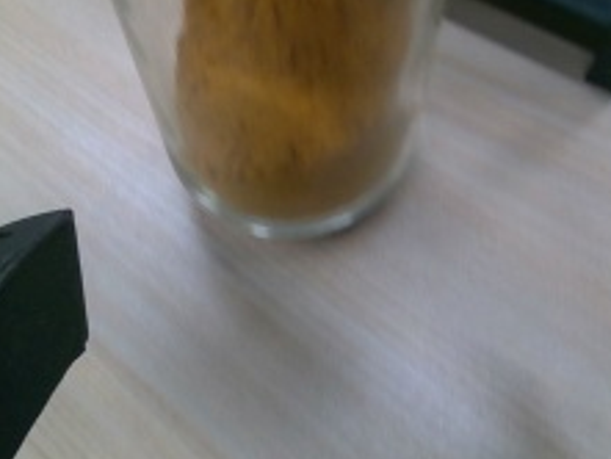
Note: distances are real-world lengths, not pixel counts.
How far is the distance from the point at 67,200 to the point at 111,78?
0.040m

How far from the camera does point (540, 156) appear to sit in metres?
0.145

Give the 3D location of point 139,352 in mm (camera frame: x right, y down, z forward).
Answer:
(-34, 25, 126)

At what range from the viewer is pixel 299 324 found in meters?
0.129

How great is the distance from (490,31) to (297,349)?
0.104 metres

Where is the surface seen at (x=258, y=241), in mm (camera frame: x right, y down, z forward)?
(-11, 3, 138)

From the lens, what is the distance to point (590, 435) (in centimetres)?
11.6

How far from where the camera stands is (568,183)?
141mm

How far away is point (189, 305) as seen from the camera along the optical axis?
0.131 metres

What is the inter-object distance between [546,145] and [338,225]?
5.6 centimetres

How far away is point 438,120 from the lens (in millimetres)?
152

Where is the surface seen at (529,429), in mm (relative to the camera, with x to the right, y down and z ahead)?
(43, 38, 117)

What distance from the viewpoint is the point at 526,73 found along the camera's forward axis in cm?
15.6

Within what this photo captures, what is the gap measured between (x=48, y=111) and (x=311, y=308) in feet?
0.296

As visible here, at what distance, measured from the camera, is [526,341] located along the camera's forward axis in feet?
0.409

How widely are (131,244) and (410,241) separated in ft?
0.210

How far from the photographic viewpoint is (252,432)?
0.387 feet

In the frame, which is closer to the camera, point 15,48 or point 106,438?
point 106,438

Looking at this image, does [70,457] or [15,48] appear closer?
[70,457]

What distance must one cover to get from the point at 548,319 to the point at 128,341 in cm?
8.8
